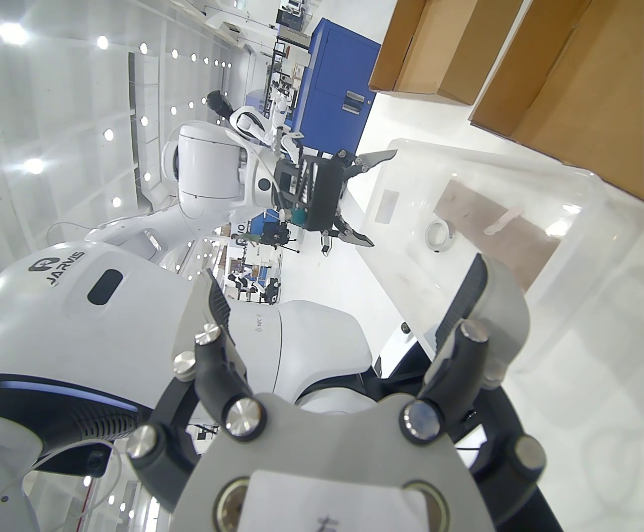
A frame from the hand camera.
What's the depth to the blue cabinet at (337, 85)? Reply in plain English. The depth of the blue cabinet at (337, 85) is 1287mm.
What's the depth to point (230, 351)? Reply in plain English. The depth of point (230, 351) is 81mm.
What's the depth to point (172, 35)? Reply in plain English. The depth of point (172, 35) is 4260mm.
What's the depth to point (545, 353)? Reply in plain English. The depth of point (545, 353) is 228mm.
